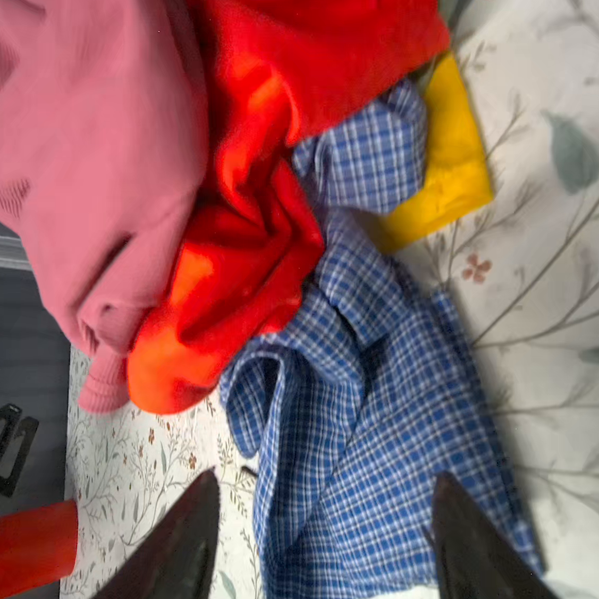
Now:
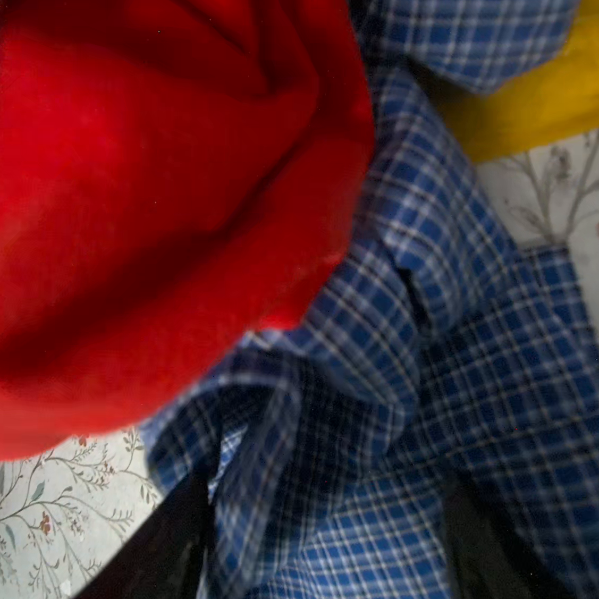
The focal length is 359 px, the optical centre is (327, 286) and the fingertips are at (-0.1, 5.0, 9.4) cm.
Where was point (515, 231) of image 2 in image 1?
[425, 281]
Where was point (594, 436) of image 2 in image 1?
[450, 391]
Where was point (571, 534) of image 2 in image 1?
[441, 447]
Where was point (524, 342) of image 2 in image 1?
[418, 344]
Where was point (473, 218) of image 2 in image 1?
[374, 278]
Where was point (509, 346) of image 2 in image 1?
[412, 347]
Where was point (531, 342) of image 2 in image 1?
[421, 343]
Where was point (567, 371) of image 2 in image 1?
[438, 357]
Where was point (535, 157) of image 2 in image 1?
[429, 239]
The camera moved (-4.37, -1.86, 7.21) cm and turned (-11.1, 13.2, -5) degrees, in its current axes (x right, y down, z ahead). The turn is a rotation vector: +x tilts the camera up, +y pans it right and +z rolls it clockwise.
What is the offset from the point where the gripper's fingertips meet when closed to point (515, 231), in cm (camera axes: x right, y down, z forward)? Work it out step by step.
Same point in image 1: (425, 281)
Lens distortion: small
Corrected for the turn = (425, 281) rotated by (11.1, -13.2, 5) degrees = (344, 217)
Parallax in x = 344 − 515 = -171 px
Pixels from centre = 344 − 327 = 17 px
Depth = (focal length × move right − pixels from centre × move ahead) / parallax = (359 × (-4.37) − 17 × 7.21) / (-171) = (-1568.83 − 122.57) / (-171) = -1691.4 / (-171) = 9.9 cm
Right of the camera = (x − centre x) × depth / focal length = (515 − 327) × 9.9 / 359 = 5.2 cm
Down from the camera = (y − centre y) × depth / focal length = (231 − 286) × 9.9 / 359 = -1.5 cm
From the fingertips = (right, down, depth) − fingertips = (5.2, -1.5, 9.9) − (-0.1, 5.0, 9.4) = (5.3, -6.5, 0.5) cm
Between the fingers? no
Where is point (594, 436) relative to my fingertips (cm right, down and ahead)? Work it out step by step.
Same point in image 1: (450, 391)
Lens distortion: small
Corrected for the turn = (450, 391) rotated by (11.1, -13.2, 5) degrees = (354, 321)
Parallax in x = 354 − 594 = -240 px
Pixels from centre = 354 − 327 = 27 px
Depth = (focal length × move right − pixels from centre × move ahead) / parallax = (359 × (-4.37) − 27 × 7.21) / (-240) = (-1568.83 − 194.67) / (-240) = -1763.5 / (-240) = 7.3 cm
Right of the camera ≈ 5.5 cm
Down from the camera ≈ 2.9 cm
From the fingertips = (right, down, depth) − fingertips = (5.5, 2.9, 7.3) − (-0.1, 5.0, 9.4) = (5.6, -2.1, -2.1) cm
Between the fingers? no
